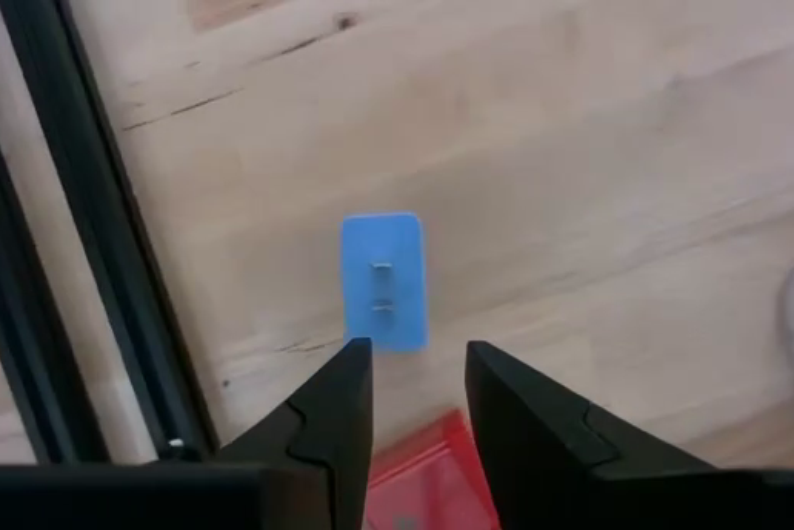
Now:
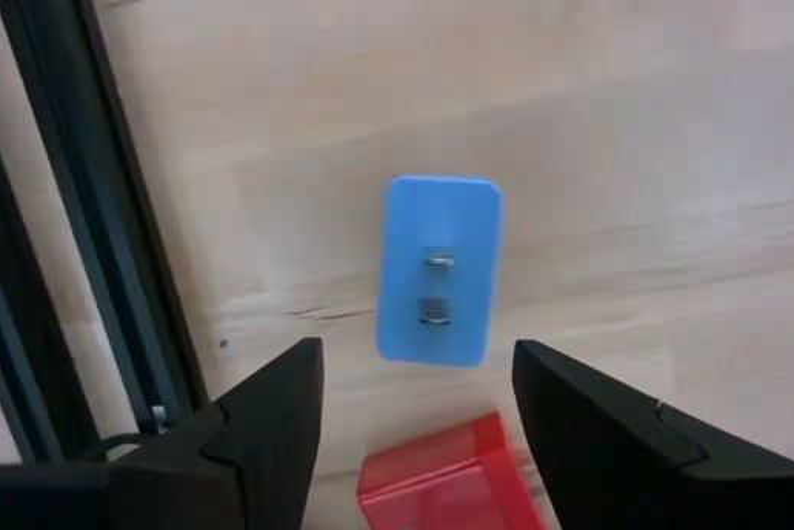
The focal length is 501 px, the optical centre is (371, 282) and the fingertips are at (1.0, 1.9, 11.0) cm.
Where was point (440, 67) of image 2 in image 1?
[377, 143]
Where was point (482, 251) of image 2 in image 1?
[411, 261]
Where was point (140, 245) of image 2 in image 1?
[157, 310]
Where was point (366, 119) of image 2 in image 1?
[324, 188]
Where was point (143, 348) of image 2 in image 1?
[162, 392]
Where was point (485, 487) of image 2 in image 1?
[456, 468]
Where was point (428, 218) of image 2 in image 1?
[371, 243]
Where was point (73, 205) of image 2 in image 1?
[103, 282]
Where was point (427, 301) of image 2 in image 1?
[377, 300]
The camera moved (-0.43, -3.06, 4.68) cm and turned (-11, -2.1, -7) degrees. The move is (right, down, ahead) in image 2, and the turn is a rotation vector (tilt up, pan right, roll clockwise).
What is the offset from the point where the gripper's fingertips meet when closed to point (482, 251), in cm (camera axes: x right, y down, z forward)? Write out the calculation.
In image 1: (411, 261)
Lens distortion: small
Without the rotation = (411, 261) rotated by (11, 2.1, 7) degrees = (439, 169)
Disparity in y = 169 - 251 = -82 px
Pixels from centre = 169 - 282 = -113 px
Depth = (focal length × move down - pixels from centre × move ahead) / disparity = (501 × (-3.06) - (-113) × 4.68) / (-82) = (-1533.06 - (-528.84)) / (-82) = -1004.22 / (-82) = 12.2 cm
Right of the camera = (x - centre x) × depth / focal length = (482 - 371) × 12.2 / 501 = 2.7 cm
Down from the camera = (y - centre y) × depth / focal length = (251 - 282) × 12.2 / 501 = -0.8 cm
From the fingertips = (right, down, depth) - fingertips = (2.7, -0.8, 12.2) - (1.0, 1.9, 11.0) = (1.7, -2.7, 1.2) cm
If I closed now, would that point be between the fingertips? no
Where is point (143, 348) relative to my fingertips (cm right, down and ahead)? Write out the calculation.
In image 1: (162, 392)
Lens distortion: small
Without the rotation = (162, 392) rotated by (11, 2.1, 7) degrees = (181, 269)
Disparity in y = 269 - 348 = -79 px
Pixels from centre = 269 - 282 = -13 px
Depth = (focal length × move down - pixels from centre × move ahead) / disparity = (501 × (-3.06) - (-13) × 4.68) / (-79) = (-1533.06 - (-60.84)) / (-79) = -1472.22 / (-79) = 18.6 cm
Right of the camera = (x - centre x) × depth / focal length = (143 - 371) × 18.6 / 501 = -8.5 cm
Down from the camera = (y - centre y) × depth / focal length = (348 - 282) × 18.6 / 501 = 2.5 cm
From the fingertips = (right, down, depth) - fingertips = (-8.5, 2.5, 18.6) - (1.0, 1.9, 11.0) = (-9.5, 0.6, 7.6) cm
If I closed now, would that point be between the fingertips? no
